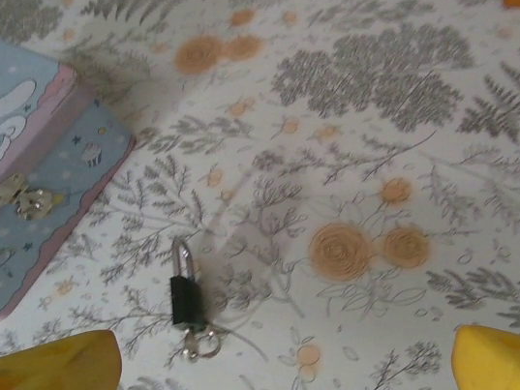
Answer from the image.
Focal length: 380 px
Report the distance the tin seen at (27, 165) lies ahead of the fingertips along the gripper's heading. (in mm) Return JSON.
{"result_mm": 151}
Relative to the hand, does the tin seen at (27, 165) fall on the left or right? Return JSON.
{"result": "left"}
